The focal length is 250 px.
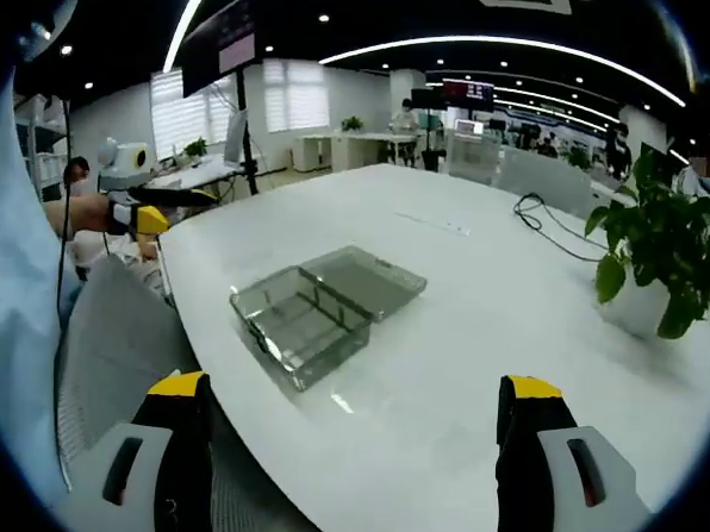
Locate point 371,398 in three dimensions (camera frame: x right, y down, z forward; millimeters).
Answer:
(16, 133, 229)

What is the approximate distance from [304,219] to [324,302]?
358mm

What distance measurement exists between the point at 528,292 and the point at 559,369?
0.498ft

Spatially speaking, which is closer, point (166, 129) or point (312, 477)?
point (312, 477)

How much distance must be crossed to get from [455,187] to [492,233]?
380 millimetres

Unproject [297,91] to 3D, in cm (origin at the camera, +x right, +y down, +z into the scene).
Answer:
(-121.0, -366.4, 425.6)

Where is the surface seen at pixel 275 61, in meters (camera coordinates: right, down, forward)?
(-1.611, -4.164, 3.677)

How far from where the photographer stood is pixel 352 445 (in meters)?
0.185

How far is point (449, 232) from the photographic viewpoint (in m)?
0.520

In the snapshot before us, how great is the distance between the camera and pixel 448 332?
0.291 meters

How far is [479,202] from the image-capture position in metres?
0.679

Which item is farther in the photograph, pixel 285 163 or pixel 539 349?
pixel 285 163

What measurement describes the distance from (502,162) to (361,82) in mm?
5754

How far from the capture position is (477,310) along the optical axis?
0.317 meters

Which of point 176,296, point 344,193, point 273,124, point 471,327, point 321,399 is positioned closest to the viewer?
point 321,399

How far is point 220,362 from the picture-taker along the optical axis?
0.272 metres

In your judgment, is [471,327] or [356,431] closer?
[356,431]

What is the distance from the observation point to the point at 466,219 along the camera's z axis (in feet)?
1.889

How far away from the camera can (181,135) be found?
327.4cm

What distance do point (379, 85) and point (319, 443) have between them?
279.64 inches

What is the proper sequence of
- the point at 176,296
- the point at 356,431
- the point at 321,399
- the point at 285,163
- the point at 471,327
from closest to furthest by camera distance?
the point at 356,431 → the point at 321,399 → the point at 471,327 → the point at 176,296 → the point at 285,163

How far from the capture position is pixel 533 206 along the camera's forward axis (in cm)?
65.0

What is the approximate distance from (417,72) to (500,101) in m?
2.091
